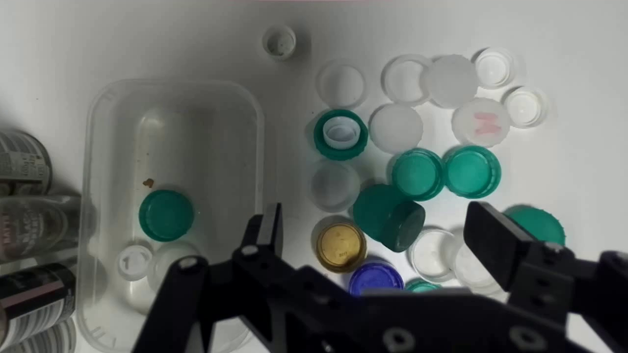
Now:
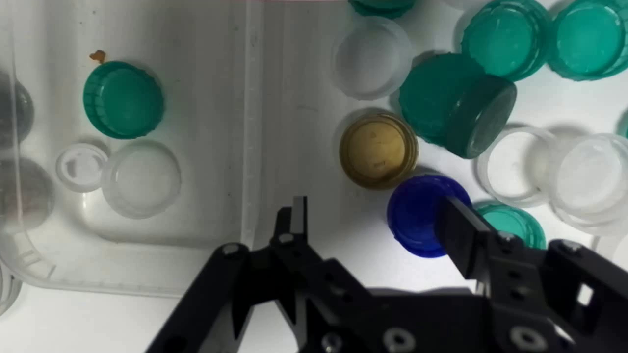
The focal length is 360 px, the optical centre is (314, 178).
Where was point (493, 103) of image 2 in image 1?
[409, 219]
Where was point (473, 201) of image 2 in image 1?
[405, 280]
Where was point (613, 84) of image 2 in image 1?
[490, 199]
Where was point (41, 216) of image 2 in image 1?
[100, 299]
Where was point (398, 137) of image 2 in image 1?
[355, 235]
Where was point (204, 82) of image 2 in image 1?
[222, 200]
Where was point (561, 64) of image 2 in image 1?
[454, 188]
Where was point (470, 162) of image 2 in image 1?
[403, 251]
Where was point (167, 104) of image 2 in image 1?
[195, 215]
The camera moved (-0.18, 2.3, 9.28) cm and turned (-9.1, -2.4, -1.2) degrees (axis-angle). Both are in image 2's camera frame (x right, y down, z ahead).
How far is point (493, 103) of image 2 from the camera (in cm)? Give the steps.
In image 1: (409, 219)
Lens distortion: small
Corrected for the turn = (409, 219) rotated by (9.1, 2.4, 1.2) degrees = (424, 164)
Shift in x = 424 - 493 = -69 px
Pixels from centre = 424 - 314 = 110 px
Depth = (focal length * move right - pixels from centre * move ahead) / shift = (360 * (-0.18) - 110 * 9.28) / (-69) = (-64.8 - 1020.8) / (-69) = -1085.6 / (-69) = 15.7 cm
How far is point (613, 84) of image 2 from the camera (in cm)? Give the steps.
In image 1: (490, 199)
Lens distortion: small
Corrected for the turn = (490, 199) rotated by (9.1, 2.4, 1.2) degrees = (510, 145)
Shift in x = 510 - 613 = -103 px
Pixels from centre = 510 - 314 = 196 px
Depth = (focal length * move right - pixels from centre * move ahead) / shift = (360 * (-0.18) - 196 * 9.28) / (-103) = (-64.8 - 1818.88) / (-103) = -1883.68 / (-103) = 18.3 cm
